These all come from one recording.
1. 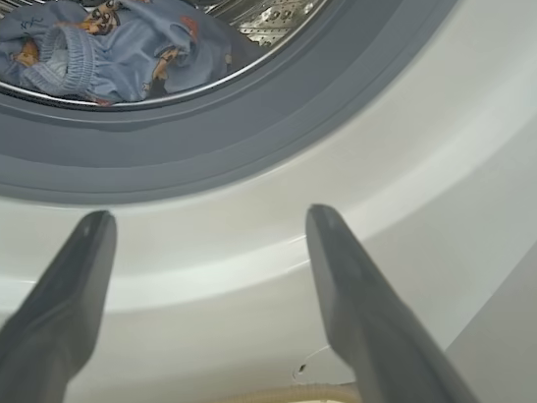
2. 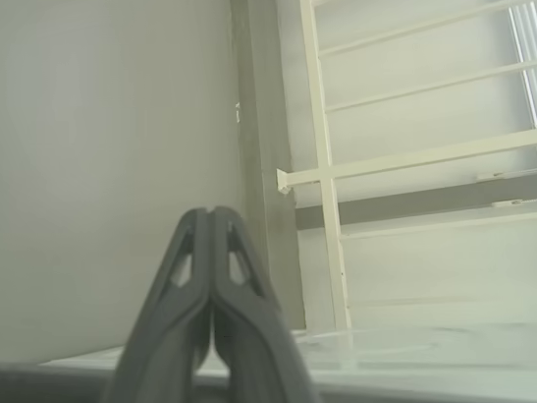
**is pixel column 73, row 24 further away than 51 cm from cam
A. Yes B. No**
A. Yes

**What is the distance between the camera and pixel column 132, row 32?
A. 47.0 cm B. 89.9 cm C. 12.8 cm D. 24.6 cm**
B. 89.9 cm

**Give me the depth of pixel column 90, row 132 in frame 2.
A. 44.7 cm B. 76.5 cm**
B. 76.5 cm

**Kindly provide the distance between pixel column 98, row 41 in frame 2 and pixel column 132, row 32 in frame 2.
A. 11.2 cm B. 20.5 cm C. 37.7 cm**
A. 11.2 cm

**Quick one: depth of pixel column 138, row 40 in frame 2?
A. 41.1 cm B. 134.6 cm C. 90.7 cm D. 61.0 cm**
C. 90.7 cm

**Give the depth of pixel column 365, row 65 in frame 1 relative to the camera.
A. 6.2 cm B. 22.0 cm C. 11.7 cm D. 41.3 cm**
B. 22.0 cm

